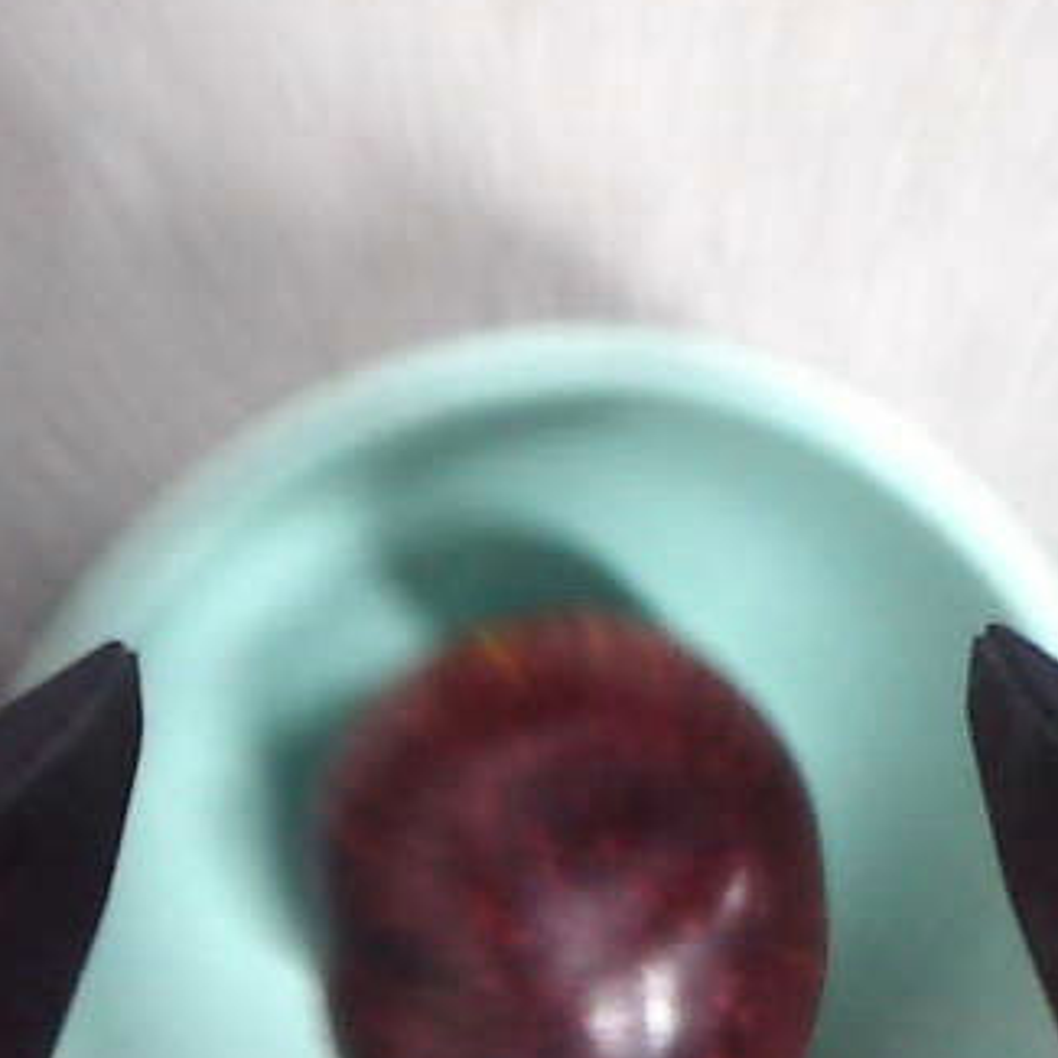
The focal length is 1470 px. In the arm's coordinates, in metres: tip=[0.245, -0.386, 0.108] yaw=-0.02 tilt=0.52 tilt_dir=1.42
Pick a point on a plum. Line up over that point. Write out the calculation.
Plum: at (577, 874)
Going straight down, the gripper lands at: (545, 648)
Error right in the picture ≈ 0.002 m
Error up in the picture ≈ -0.022 m
Picture right, in the arm's axes = (cos(yaw), sin(yaw)) = (cos(-0.02), sin(-0.02)) = (1.000, -0.020)
Picture up, in the arm's axes = (-sin(yaw), cos(yaw)) = (0.020, 1.000)
Move = error right × picture right + error up × picture up = 0.002 × (1.000, -0.020) + (-0.022) × (0.020, 1.000) = (0.002, -0.022) m
Target = tip + move = (0.245, -0.386) + (0.002, -0.022) = (0.247, -0.408) m
Distance to move = √(0.002² + (-0.022)²) = 0.022 m
Lined up before the move (within 0.02 m)? 0.022 ≥ 0.02, so no
